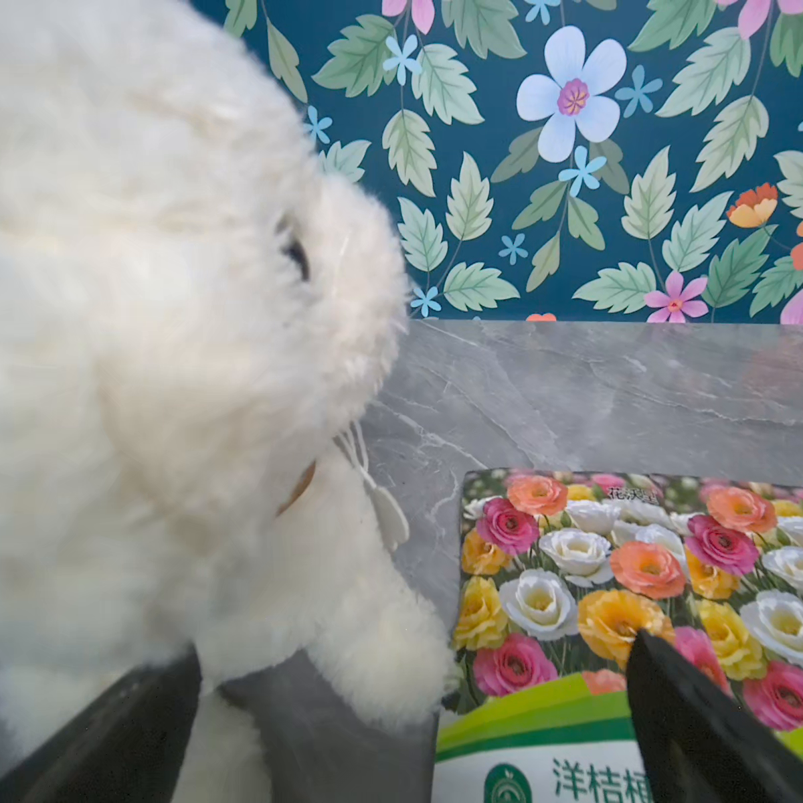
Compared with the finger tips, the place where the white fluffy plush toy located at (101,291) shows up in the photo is higher.
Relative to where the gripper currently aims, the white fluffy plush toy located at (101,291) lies 4.5cm left and 7.3cm up.
